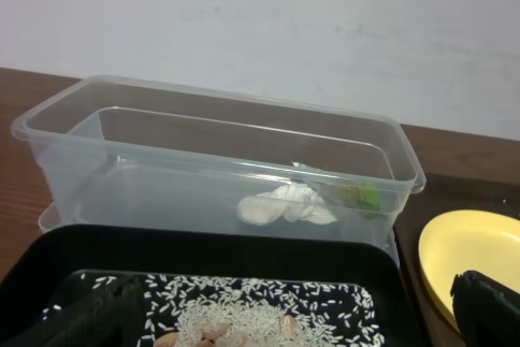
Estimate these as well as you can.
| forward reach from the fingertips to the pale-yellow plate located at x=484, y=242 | 22.0 cm |
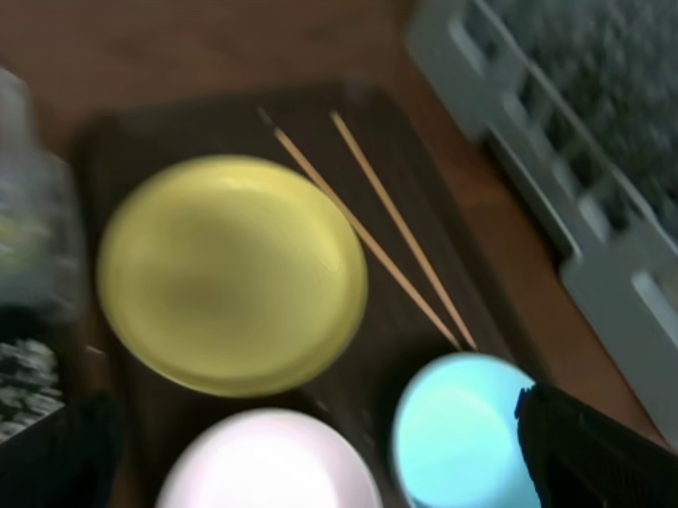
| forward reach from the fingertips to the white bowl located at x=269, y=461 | 13.4 cm |
